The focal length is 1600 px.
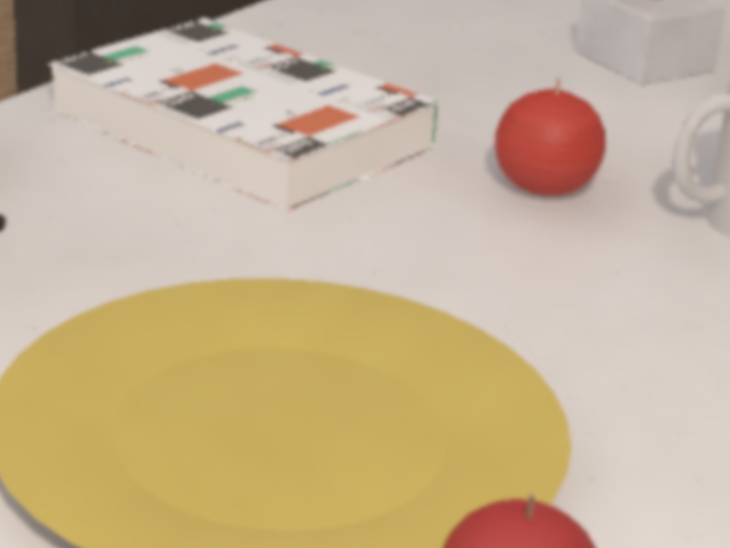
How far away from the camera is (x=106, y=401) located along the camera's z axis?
0.744 m

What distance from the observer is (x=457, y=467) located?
714 millimetres

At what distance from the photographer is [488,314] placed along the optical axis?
2.815ft

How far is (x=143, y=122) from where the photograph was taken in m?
1.016

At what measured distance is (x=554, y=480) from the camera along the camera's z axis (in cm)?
69.6

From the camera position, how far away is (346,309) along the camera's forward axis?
0.827 metres

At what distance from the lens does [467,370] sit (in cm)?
78.2

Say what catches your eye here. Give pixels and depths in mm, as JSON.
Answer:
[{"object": "book", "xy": [246, 111], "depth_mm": 1003}]
